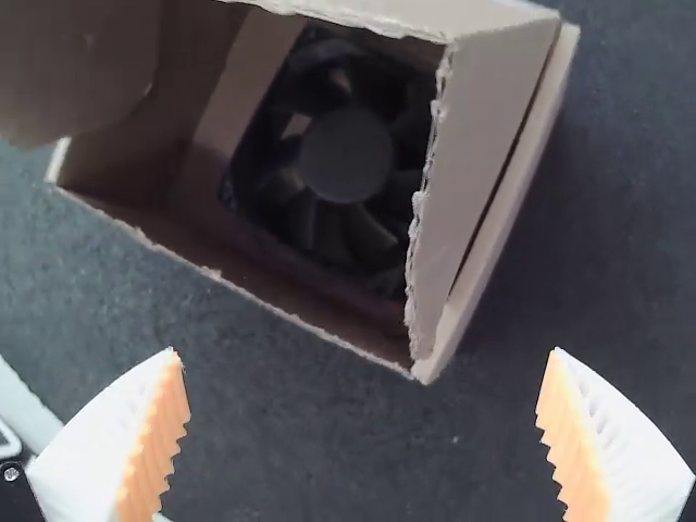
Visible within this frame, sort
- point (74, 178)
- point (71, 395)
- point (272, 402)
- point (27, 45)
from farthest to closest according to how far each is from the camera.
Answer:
point (71, 395), point (272, 402), point (74, 178), point (27, 45)

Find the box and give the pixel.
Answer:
[457, 218]

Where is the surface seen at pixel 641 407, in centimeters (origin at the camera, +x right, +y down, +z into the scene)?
(13.1, 6.2, 24.1)

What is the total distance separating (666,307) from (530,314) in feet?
0.22

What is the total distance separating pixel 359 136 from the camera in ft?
0.80

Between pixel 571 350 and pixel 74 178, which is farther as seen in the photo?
pixel 571 350

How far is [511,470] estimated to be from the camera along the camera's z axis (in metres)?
0.26

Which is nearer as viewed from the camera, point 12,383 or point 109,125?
point 109,125

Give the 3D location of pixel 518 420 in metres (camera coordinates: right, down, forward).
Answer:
(0.073, 0.066, 0.256)

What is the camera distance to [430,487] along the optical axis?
0.870ft

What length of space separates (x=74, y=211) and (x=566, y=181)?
0.27 meters

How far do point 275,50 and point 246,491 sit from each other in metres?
0.23

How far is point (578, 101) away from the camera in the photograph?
25.2 cm

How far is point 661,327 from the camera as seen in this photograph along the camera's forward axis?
0.789 ft

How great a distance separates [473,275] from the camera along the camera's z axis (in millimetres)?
186

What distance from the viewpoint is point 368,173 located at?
24.3 centimetres

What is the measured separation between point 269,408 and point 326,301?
0.07 m

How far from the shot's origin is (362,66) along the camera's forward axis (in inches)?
9.74
